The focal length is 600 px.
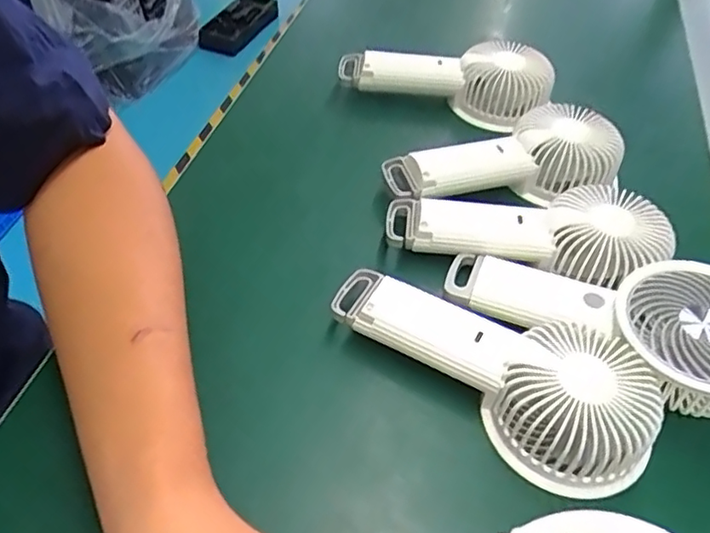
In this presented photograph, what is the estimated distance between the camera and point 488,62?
19.78 inches

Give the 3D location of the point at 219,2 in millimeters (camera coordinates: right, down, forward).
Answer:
(-495, -960, 2180)

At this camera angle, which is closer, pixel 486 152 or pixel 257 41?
pixel 486 152

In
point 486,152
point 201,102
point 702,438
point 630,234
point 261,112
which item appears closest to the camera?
point 702,438

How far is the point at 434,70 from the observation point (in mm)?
508

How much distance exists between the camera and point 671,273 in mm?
355

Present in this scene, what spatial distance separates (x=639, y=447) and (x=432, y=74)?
34.8 centimetres

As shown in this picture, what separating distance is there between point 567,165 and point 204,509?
1.075 ft

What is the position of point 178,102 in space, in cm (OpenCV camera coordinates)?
(-53.0, -49.2, 179.6)

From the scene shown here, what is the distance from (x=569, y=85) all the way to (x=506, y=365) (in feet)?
1.14

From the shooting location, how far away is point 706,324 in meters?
0.33

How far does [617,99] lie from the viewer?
46.7cm

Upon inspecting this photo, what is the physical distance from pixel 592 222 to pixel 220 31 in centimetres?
166.4

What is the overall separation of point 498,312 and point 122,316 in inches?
8.08

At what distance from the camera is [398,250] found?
0.40 metres

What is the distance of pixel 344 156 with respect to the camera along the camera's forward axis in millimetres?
488

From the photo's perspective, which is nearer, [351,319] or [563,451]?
[563,451]

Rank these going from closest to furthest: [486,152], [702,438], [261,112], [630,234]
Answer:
[702,438] < [630,234] < [486,152] < [261,112]

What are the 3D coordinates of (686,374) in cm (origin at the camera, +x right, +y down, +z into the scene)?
(16.9, 5.5, 30.6)

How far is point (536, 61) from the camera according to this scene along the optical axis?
1.624 feet

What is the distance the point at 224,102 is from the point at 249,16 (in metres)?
0.30

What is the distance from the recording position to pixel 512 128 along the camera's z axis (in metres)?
0.49

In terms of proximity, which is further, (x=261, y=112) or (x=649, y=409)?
(x=261, y=112)
